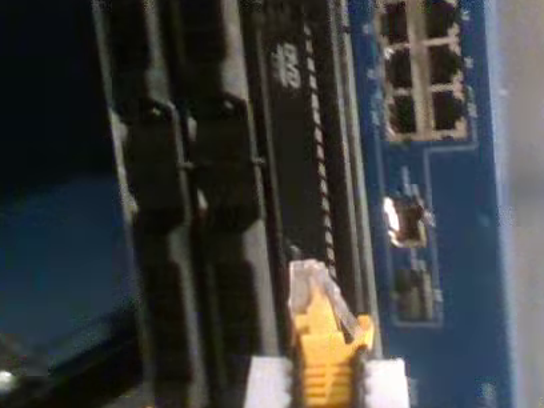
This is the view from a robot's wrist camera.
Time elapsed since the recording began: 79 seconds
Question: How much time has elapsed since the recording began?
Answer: 79 seconds have elapsed since the recording began.

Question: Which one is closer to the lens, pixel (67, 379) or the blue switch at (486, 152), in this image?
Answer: the blue switch at (486, 152)

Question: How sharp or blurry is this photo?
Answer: The photo is somewhat blurry and grainy.

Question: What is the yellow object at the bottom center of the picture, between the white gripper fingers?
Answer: A cable connector

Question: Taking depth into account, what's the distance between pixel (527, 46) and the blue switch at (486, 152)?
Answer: 63 millimeters

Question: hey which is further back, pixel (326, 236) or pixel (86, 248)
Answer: pixel (86, 248)

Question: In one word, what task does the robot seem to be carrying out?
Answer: Plugging

